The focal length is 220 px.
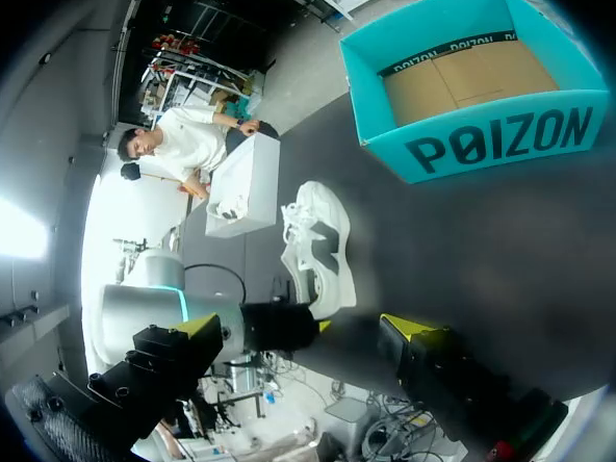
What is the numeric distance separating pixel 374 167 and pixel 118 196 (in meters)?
5.236

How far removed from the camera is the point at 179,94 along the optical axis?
102.89 inches

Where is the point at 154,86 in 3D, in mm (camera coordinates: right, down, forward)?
(-2448, -2369, 2321)

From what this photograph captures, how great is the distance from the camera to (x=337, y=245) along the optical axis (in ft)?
1.384

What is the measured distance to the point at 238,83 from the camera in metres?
2.807

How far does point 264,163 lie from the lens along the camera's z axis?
2.081 ft

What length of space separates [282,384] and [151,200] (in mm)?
4585

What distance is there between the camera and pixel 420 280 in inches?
12.82

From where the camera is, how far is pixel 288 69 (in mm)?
2389

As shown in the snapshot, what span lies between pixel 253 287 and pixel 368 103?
0.622 meters

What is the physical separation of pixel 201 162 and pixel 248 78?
241.3 cm

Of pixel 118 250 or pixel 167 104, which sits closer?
pixel 118 250

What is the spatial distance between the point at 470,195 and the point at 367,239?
0.699ft

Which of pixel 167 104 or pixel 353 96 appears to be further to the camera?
pixel 167 104

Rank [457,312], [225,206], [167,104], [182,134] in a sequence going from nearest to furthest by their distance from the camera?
[457,312] < [225,206] < [182,134] < [167,104]

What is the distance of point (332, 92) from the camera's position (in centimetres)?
172.0

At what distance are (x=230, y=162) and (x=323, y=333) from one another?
0.694 meters

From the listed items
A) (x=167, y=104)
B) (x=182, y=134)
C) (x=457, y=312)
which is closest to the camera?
(x=457, y=312)

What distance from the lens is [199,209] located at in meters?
1.346

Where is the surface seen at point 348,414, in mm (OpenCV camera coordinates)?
(218, 958, 840)

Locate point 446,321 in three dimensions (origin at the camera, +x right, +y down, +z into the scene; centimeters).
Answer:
(22.3, 14.1, 27.8)

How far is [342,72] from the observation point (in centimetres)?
165.3

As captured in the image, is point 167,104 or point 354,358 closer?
point 354,358
